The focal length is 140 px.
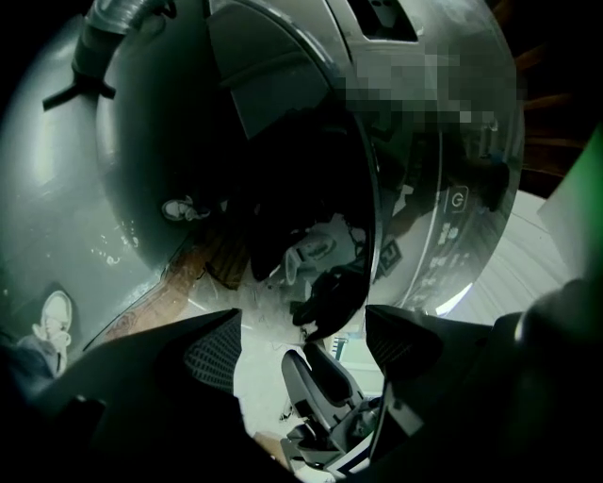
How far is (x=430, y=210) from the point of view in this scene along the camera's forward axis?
0.073 metres

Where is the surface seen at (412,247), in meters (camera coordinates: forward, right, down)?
(0.091, 0.082, 0.005)

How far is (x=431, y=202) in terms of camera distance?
0.070m

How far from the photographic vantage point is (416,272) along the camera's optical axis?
103 millimetres

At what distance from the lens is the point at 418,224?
80mm

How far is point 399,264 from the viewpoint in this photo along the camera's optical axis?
0.104m

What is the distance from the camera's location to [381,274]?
11.5 cm

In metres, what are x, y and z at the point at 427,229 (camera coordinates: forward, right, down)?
(0.080, 0.086, -0.008)

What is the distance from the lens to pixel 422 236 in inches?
3.31

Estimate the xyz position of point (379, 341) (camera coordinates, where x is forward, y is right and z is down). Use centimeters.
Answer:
(8.2, 5.5, 7.3)

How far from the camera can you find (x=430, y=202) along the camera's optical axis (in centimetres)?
7.0

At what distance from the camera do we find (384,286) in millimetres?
123
